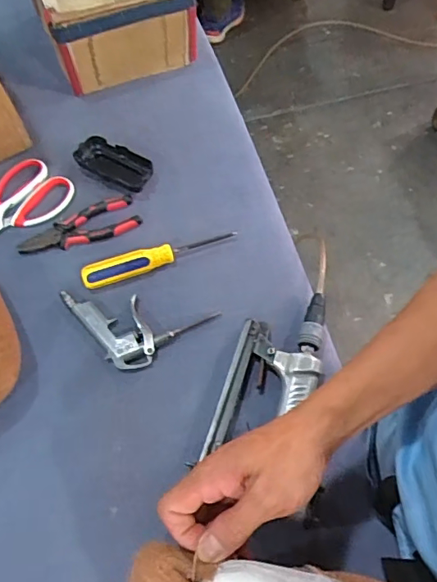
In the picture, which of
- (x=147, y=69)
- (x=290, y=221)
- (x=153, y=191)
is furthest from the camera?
(x=290, y=221)

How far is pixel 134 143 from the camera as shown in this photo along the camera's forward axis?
71.1 cm

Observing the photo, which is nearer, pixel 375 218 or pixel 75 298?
pixel 75 298

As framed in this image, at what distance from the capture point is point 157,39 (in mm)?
739

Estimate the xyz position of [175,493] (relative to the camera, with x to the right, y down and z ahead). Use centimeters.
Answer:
(-2.9, 13.9, 35.1)

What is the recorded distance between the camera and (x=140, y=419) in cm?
56.4

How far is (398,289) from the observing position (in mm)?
1446

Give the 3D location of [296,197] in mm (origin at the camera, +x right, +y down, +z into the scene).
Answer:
(251, -302, 1575)

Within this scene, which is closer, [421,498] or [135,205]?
[421,498]

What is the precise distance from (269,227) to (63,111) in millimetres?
367

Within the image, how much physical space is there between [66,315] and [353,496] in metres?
0.383

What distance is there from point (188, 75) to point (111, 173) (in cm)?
23.2

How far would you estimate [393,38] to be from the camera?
186.7 centimetres

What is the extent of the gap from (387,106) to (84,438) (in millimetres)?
1631

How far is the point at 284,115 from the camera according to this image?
173.9 centimetres

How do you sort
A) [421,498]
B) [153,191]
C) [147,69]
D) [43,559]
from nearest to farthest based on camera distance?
1. [421,498]
2. [43,559]
3. [153,191]
4. [147,69]

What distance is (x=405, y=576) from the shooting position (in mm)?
459

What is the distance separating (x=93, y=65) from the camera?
73.3cm

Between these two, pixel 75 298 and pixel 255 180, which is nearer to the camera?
pixel 75 298

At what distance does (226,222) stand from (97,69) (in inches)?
12.68

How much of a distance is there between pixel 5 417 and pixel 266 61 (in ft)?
5.518

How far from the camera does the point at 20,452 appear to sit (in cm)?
54.0

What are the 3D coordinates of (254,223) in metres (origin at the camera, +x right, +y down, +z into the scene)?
(0.049, -0.091, 0.665)
